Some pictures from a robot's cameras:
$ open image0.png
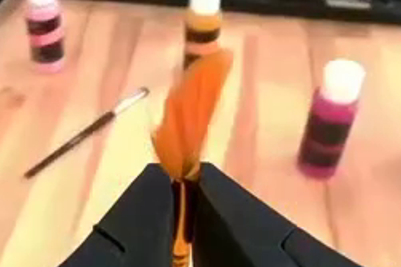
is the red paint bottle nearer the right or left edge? right
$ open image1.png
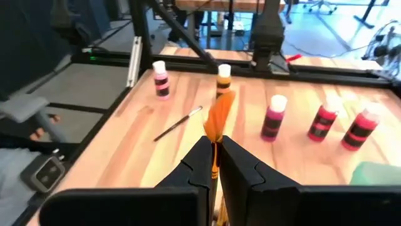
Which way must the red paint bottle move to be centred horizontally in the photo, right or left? left
